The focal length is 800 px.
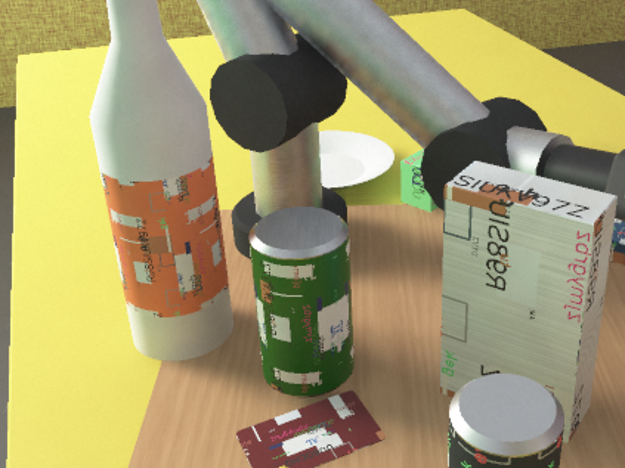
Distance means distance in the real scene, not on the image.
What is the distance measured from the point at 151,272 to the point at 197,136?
0.104 m

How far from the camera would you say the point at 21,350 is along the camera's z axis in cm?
65.5

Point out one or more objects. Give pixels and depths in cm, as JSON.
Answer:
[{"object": "card", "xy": [311, 436], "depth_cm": 54.7}, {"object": "can", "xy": [303, 300], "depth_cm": 53.3}]

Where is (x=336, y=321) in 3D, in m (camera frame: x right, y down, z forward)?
(0.017, 0.059, 0.552)

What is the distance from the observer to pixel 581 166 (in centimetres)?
57.1

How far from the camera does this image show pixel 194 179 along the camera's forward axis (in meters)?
0.565

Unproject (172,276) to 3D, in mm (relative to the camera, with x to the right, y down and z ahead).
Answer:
(-97, 30, 591)

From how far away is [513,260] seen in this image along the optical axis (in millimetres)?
480

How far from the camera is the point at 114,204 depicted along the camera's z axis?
1.879ft

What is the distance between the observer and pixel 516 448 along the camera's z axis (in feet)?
1.131

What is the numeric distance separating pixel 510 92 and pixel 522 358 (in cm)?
65.2

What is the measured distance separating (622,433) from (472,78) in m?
0.712

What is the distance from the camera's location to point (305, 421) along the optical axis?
0.559 m

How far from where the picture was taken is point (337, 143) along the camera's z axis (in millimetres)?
933
